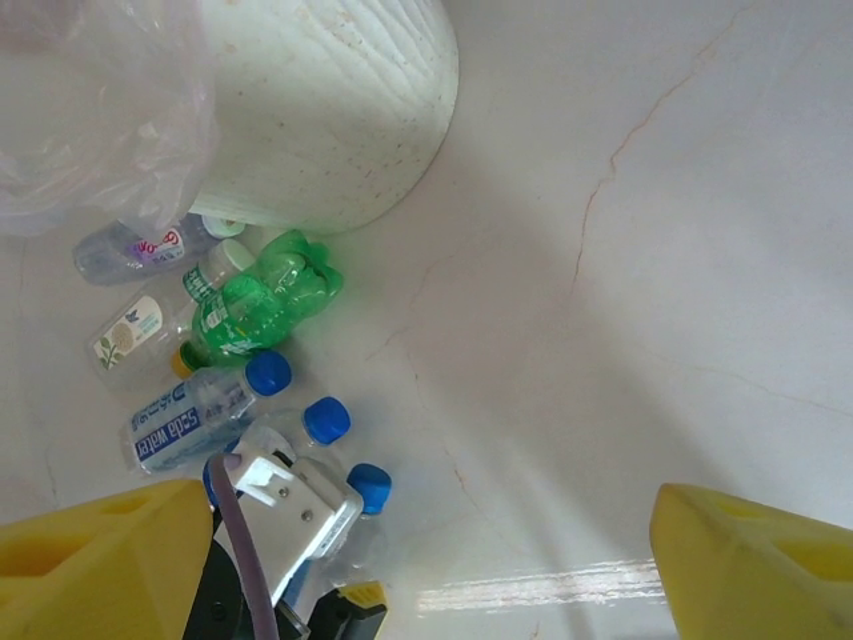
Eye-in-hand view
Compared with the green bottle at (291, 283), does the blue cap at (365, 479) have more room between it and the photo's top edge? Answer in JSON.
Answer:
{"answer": "yes"}
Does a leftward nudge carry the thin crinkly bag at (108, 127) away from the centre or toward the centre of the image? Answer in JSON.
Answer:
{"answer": "away from the centre"}
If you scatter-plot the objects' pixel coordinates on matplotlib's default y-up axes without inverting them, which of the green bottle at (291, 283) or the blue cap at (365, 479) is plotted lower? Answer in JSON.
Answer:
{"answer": "the green bottle"}
